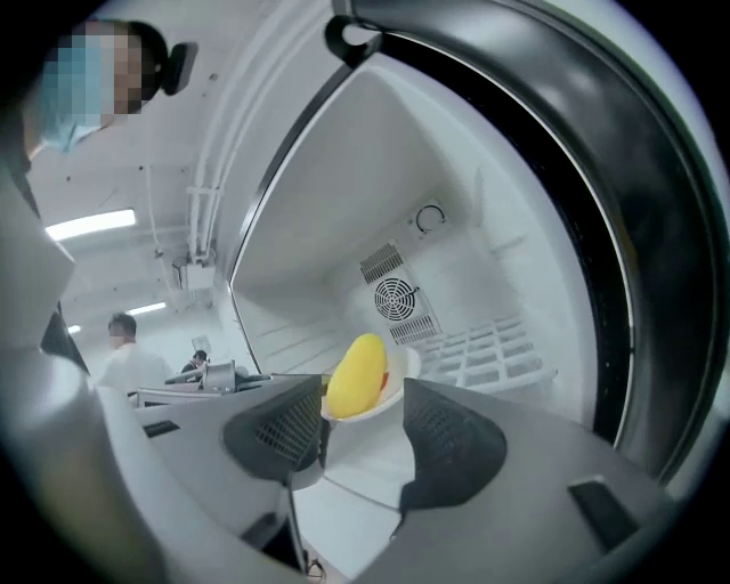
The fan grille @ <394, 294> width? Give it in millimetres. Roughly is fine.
73 millimetres.
